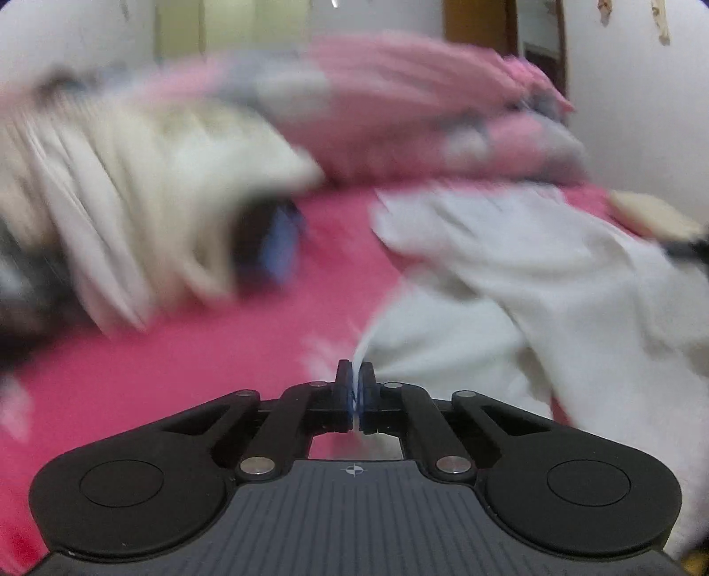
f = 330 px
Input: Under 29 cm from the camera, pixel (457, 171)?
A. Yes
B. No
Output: B
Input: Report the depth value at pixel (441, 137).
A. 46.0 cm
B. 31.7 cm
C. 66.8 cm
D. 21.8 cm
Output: C
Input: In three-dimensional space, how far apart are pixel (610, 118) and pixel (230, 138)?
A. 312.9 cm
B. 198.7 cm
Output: B
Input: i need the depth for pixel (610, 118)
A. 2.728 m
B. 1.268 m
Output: B
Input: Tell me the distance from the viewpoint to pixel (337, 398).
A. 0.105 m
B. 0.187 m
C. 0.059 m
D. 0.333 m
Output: A
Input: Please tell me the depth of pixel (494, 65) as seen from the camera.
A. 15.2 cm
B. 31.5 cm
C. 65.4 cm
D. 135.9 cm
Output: C
